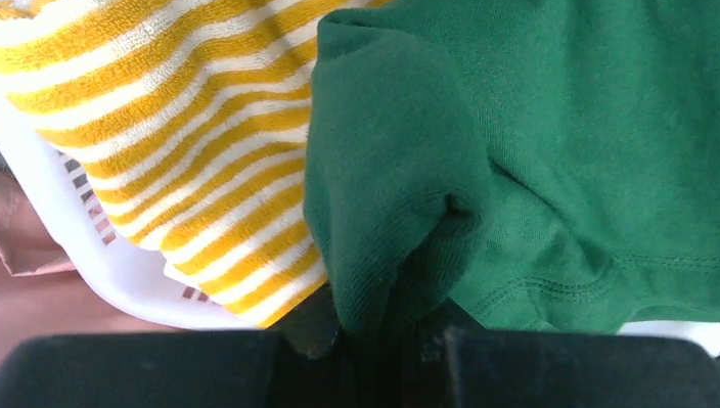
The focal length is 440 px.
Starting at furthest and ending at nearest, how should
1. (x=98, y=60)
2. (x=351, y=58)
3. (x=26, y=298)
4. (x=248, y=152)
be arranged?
(x=26, y=298) > (x=248, y=152) > (x=98, y=60) > (x=351, y=58)

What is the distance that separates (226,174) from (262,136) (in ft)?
0.084

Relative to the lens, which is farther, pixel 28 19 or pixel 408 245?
pixel 28 19

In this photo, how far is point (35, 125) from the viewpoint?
0.172 metres

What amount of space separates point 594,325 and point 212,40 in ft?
0.648

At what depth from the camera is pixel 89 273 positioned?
265 millimetres

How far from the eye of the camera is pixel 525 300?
169 millimetres

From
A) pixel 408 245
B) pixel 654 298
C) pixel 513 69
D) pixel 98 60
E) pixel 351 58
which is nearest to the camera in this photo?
pixel 408 245

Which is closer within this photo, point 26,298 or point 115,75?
point 115,75

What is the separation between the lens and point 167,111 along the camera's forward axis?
0.603 ft

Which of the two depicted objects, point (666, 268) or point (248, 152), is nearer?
point (666, 268)

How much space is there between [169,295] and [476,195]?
25.5 centimetres

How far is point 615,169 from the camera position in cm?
15.7

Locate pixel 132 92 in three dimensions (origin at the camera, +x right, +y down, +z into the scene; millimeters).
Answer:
(-85, -42, 171)

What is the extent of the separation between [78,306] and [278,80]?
256mm

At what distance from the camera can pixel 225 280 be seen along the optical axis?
0.223 m

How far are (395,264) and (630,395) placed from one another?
0.051 meters

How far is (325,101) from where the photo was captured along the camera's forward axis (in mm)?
106

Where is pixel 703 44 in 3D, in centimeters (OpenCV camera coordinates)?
(11.9, -5.5, 14.4)

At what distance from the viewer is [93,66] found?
0.161m

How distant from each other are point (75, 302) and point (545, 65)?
14.08 inches

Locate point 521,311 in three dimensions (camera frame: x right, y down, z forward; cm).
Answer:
(6.3, 4.2, 17.0)

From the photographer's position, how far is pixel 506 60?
0.454 feet
